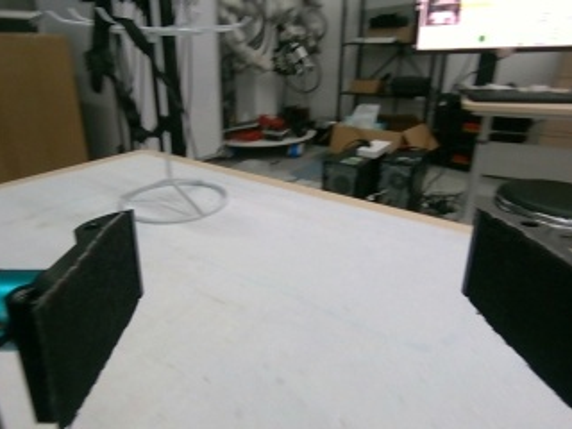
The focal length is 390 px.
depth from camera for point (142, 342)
0.26 metres
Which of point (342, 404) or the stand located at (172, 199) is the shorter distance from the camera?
point (342, 404)
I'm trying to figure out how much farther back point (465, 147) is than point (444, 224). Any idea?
2.20 metres
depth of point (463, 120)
2.61 metres
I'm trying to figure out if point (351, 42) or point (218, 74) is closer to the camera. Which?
point (218, 74)
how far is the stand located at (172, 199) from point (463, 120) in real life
2.55 metres
